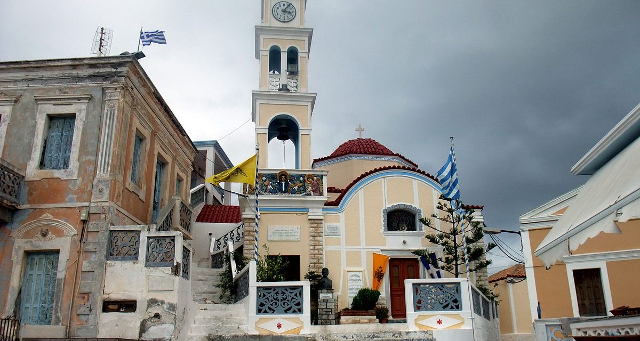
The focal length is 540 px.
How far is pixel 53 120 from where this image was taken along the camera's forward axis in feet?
40.7

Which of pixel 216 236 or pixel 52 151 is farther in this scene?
pixel 216 236

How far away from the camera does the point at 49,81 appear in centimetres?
1237

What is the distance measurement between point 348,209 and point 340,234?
0.87 metres

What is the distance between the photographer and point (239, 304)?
12.7 metres

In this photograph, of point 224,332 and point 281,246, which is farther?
point 281,246

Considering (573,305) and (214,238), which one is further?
(214,238)

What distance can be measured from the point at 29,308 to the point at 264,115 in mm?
9570

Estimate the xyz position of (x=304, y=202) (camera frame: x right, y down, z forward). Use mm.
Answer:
(-493, 1010, 17047)

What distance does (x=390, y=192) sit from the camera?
17734mm

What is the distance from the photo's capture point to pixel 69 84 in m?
12.3

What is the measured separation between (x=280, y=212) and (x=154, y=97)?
5256mm

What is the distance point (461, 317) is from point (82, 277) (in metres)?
7.88

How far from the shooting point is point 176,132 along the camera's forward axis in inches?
656

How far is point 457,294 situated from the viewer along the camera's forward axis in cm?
1185

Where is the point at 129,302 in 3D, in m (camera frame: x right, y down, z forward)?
(-3.78, 2.64, 10.83)

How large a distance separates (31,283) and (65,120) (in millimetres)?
3651

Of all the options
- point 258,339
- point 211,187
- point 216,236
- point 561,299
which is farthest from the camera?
point 211,187

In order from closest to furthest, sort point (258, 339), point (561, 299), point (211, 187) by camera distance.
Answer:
point (258, 339) < point (561, 299) < point (211, 187)

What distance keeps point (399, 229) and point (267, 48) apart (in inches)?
307

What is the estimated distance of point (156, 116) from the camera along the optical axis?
48.0ft

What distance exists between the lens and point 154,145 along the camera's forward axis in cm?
1472

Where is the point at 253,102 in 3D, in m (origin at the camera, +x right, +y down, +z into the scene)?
(-2.30, -2.35, 18.69)
